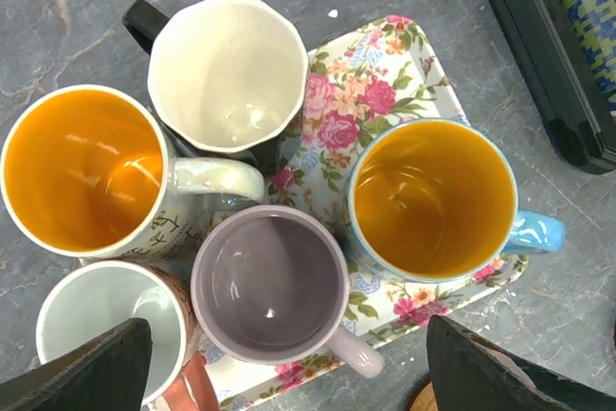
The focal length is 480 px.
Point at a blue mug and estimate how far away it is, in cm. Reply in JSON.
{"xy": [435, 218], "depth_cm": 35.0}
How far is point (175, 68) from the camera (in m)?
0.264
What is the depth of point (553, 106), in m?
0.335
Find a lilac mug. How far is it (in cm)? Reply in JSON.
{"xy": [269, 279], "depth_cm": 34.9}
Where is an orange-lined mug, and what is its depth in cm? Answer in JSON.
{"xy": [100, 188], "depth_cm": 34.1}
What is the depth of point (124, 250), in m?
0.250
